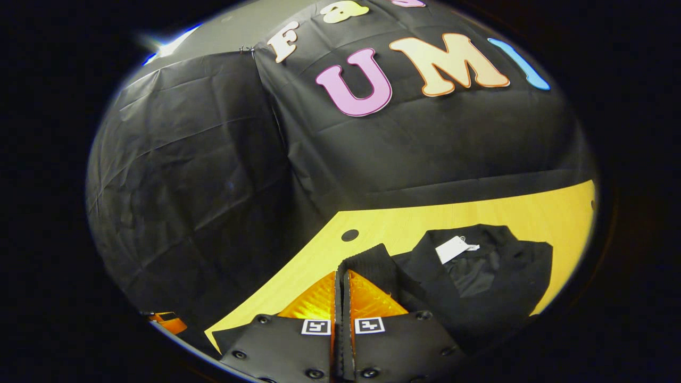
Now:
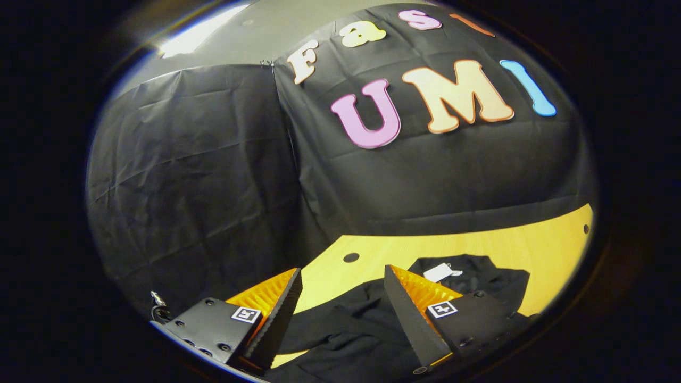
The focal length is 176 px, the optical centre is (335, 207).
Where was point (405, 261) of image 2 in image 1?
[412, 236]
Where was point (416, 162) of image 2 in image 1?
[412, 128]
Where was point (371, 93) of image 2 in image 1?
[357, 62]
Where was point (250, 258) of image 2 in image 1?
[243, 245]
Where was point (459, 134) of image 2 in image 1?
[455, 99]
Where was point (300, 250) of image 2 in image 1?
[295, 233]
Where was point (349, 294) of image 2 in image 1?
hidden
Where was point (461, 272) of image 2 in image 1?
[477, 246]
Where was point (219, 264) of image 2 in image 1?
[212, 255]
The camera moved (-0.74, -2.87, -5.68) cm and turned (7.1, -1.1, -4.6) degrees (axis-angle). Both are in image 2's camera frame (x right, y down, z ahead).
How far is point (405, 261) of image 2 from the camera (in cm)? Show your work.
Match in image 1: (412, 236)
Lens distortion: too large to triangulate
Estimated depth ≈ 41.7 cm
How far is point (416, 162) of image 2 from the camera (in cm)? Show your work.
Match in image 1: (412, 128)
Lens distortion: too large to triangulate
Estimated depth ≈ 61.0 cm
